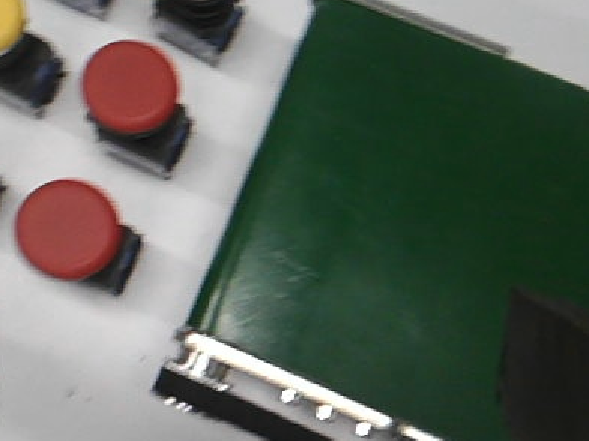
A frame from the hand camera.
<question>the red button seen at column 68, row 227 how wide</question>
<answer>3.5 cm</answer>
